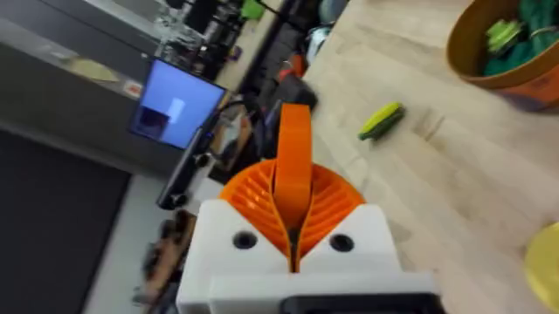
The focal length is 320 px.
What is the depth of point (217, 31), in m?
3.90
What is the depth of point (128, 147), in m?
3.47
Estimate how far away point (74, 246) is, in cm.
247.2
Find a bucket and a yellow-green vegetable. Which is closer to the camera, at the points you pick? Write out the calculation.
Bucket: at (507, 44), depth ≈ 37.5 cm
Yellow-green vegetable: at (379, 118), depth ≈ 55.9 cm
Compare the depths: 37.5 < 55.9
Closer to the camera: bucket
